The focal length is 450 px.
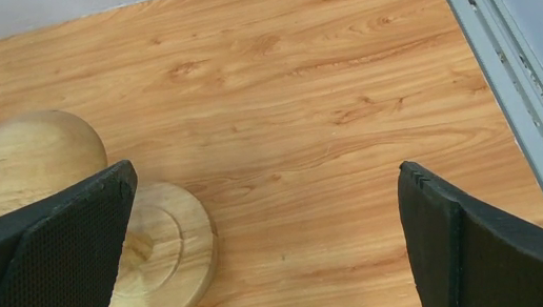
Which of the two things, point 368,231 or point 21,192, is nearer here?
point 21,192

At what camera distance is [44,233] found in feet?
0.312

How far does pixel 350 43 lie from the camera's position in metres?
0.570

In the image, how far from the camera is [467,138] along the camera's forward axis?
48.6cm

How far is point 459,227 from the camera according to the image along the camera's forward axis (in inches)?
3.84

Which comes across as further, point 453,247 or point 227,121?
point 227,121

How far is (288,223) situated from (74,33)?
0.448 m

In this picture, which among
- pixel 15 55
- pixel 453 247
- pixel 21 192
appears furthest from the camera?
pixel 15 55

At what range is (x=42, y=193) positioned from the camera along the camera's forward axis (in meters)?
0.286

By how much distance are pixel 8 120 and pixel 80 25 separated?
0.409 m

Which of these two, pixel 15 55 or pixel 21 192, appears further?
pixel 15 55

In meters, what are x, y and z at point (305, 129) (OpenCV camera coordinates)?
(0.040, -0.028, 0.530)

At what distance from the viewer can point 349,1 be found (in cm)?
60.0

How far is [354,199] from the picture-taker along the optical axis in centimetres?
48.3

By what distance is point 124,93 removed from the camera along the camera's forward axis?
0.605 metres

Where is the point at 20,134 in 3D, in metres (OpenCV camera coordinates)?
(-0.168, -0.013, 0.307)

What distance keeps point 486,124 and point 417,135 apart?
0.076 meters

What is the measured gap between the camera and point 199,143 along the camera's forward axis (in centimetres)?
54.9

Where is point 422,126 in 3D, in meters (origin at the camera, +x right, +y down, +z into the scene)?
(0.170, -0.030, 0.503)

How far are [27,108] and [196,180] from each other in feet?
0.928

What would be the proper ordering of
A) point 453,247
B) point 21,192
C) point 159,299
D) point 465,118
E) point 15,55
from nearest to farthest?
point 453,247
point 21,192
point 159,299
point 465,118
point 15,55

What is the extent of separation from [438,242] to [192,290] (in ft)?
1.241

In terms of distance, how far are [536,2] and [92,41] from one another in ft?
1.981
